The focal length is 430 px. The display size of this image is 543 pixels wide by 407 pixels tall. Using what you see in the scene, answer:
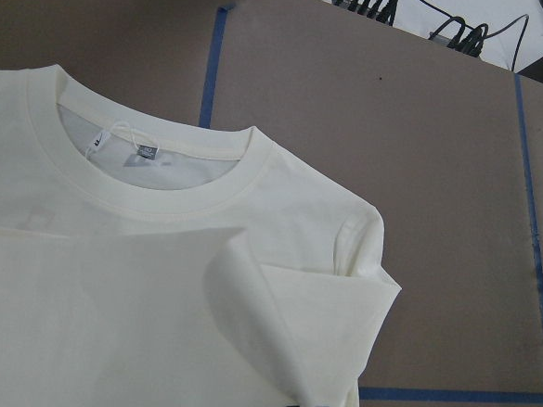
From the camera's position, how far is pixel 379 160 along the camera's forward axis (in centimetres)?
44.5

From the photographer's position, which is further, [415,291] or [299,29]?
[299,29]

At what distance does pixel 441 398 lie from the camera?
394mm

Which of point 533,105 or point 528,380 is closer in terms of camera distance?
point 528,380

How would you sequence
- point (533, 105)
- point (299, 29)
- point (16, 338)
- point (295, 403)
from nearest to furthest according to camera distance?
point (295, 403)
point (16, 338)
point (299, 29)
point (533, 105)

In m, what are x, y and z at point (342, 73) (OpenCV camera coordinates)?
(0.075, -0.139, 0.460)

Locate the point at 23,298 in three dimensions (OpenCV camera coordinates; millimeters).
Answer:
(-166, 63, 291)

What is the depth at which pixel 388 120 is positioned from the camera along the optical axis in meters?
0.465

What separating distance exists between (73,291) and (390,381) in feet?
0.893

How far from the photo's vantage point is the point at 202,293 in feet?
0.998

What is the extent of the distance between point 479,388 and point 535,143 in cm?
31.8

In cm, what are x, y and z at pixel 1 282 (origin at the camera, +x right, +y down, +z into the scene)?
(-18.0, 5.3, 29.0)

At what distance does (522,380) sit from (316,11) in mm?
442

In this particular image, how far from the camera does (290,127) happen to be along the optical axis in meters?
0.418

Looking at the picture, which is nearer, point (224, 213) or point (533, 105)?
point (224, 213)

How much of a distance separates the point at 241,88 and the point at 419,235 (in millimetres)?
229

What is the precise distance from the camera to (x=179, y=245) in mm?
321

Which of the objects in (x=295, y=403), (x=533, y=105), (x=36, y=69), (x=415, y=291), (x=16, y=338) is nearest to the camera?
(x=295, y=403)

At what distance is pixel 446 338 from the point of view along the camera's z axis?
1.359 feet

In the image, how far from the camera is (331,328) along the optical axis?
0.367 m

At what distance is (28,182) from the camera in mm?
317

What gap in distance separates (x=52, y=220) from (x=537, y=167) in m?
0.540

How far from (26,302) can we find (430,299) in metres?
0.345
